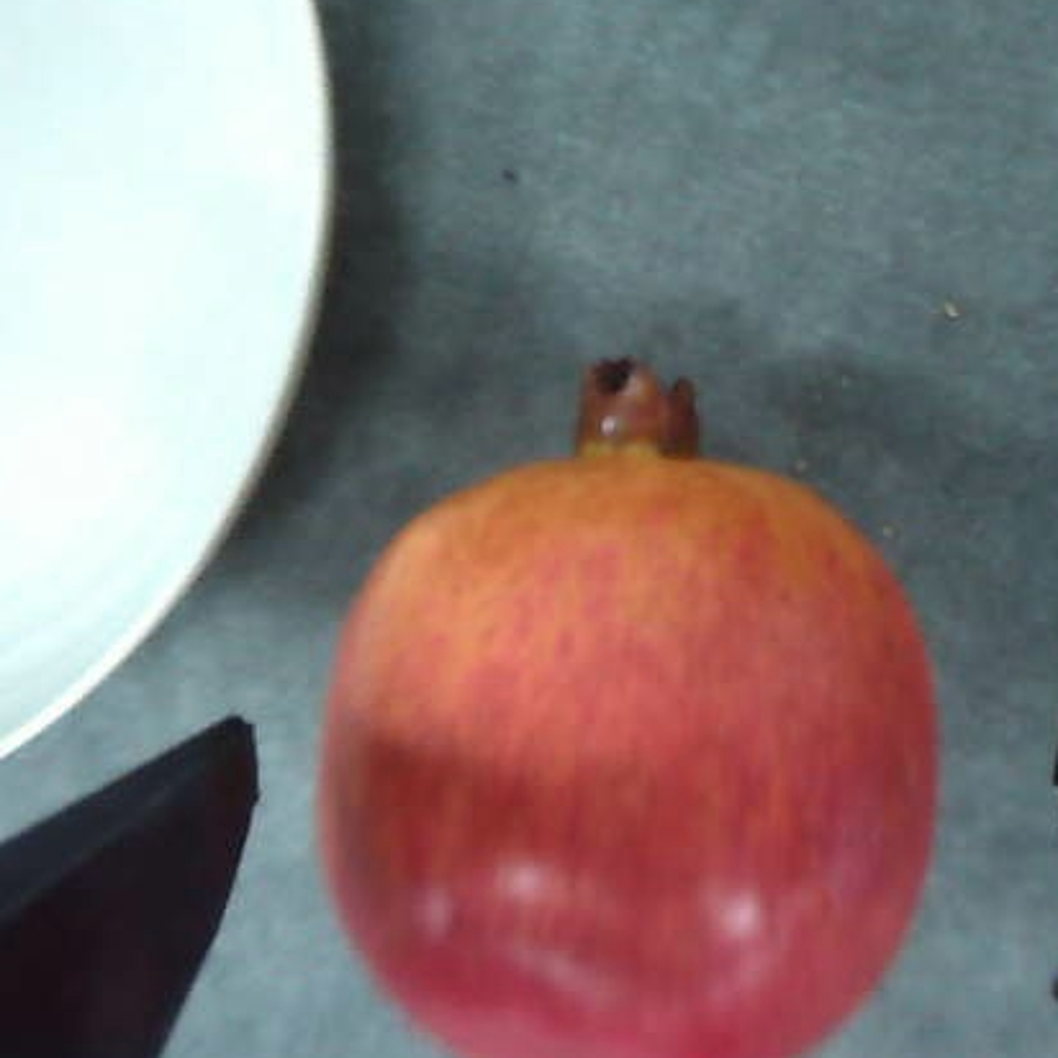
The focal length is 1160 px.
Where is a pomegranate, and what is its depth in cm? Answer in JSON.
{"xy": [627, 771], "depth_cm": 11.4}
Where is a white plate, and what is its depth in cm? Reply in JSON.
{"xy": [75, 106], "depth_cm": 19.7}
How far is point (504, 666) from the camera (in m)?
0.118
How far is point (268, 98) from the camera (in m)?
0.180
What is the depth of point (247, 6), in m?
0.180
